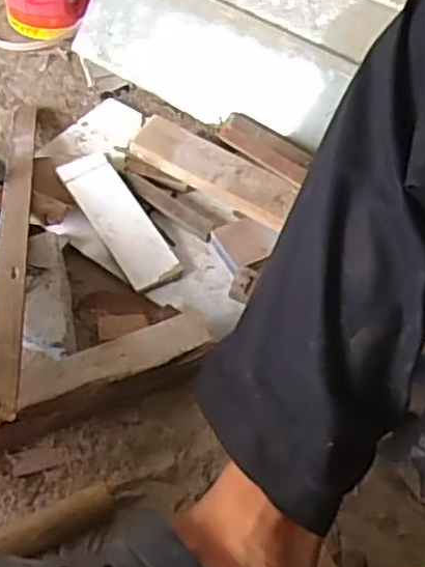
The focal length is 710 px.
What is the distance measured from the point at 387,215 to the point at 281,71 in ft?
1.39

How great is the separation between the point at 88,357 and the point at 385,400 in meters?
0.28

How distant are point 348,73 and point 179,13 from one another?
0.23 metres

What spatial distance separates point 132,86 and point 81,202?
21.9 centimetres

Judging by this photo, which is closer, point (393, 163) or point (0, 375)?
point (393, 163)

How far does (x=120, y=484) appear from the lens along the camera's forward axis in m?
0.63

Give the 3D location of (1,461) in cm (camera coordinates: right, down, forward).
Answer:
(-18.7, 15.7, 62.9)

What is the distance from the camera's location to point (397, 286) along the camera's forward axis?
0.48 meters

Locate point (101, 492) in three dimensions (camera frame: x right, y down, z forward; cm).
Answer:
(-9.5, 17.5, 60.8)

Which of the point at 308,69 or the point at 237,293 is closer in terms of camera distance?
the point at 237,293

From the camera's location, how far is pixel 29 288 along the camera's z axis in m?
0.65

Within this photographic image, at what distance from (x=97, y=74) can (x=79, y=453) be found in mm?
510

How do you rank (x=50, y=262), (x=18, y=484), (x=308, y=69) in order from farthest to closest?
(x=308, y=69) → (x=50, y=262) → (x=18, y=484)

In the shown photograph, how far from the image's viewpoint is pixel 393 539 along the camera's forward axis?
644 millimetres

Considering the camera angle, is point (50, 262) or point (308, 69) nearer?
point (50, 262)

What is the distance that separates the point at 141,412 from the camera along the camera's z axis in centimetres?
67.0

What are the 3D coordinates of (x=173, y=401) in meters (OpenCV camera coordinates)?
(-0.038, 0.111, 0.681)

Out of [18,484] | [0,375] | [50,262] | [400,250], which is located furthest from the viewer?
[50,262]

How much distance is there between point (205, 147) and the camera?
0.79 m

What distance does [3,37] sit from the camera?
37.67 inches

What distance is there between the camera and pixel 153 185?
32.11 inches

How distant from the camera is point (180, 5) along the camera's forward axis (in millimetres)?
871

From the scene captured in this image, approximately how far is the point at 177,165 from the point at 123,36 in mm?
229
